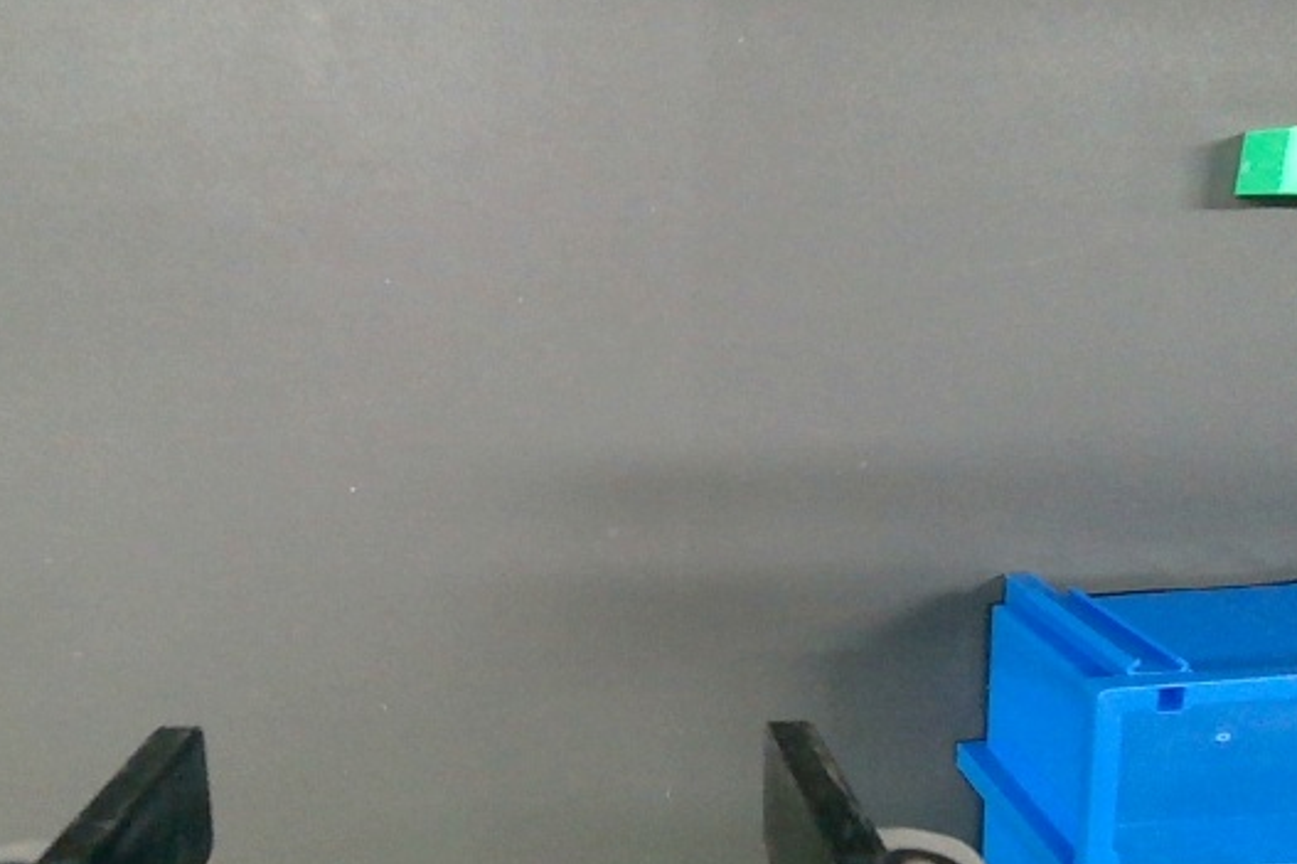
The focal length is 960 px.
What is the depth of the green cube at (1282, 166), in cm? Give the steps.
True size ≈ 3.8 cm
Edge pixels: (1282, 129), (1282, 198)
Size in pixels = 198 - 129 = 69 px
Distance = focal length * true size / size in pixels = 960 * 3.8 / 69 = 52.9 cm
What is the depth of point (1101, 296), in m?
0.558
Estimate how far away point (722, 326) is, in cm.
55.4
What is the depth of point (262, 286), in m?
0.542
